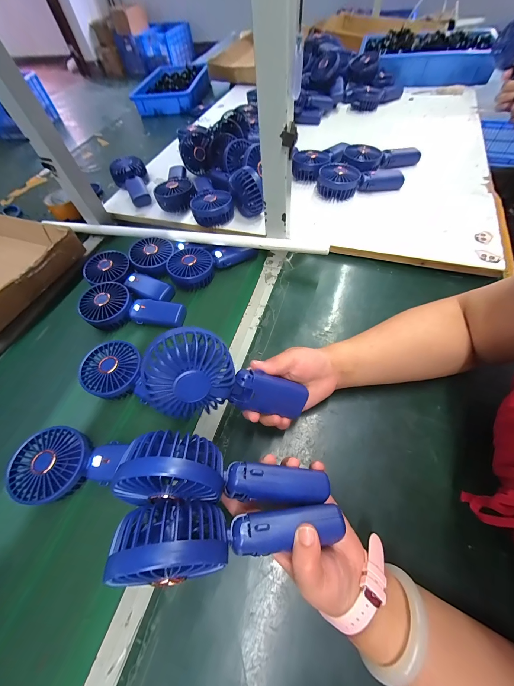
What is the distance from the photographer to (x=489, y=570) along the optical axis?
0.258 m

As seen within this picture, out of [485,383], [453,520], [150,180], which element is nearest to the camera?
[453,520]

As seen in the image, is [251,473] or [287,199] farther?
[287,199]

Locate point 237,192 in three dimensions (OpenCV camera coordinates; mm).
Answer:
(-39, -304, 517)

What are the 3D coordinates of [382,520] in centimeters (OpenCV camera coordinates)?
(13.9, 19.6, 28.2)

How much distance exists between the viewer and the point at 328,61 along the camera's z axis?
0.744 meters

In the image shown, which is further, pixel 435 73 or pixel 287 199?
pixel 435 73

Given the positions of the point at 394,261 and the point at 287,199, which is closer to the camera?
the point at 287,199

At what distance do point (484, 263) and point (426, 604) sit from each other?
0.481m

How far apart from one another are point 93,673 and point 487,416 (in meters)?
0.532

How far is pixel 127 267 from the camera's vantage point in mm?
498

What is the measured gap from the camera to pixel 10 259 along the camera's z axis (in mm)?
581

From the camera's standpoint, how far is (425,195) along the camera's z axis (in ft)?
1.765

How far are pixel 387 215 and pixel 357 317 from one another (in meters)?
0.249

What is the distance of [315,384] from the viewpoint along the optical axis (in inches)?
12.42

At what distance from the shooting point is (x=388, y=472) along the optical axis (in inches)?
12.21

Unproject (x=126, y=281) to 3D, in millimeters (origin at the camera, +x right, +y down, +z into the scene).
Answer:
(-249, -116, 487)

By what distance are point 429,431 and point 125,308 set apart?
19.62 inches

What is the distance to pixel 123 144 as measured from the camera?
0.971 metres

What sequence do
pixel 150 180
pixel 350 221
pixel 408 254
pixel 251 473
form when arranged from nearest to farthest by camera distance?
pixel 251 473
pixel 408 254
pixel 350 221
pixel 150 180

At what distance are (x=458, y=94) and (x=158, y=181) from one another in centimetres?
93.7

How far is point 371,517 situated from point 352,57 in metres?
1.207

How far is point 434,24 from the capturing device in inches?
38.91
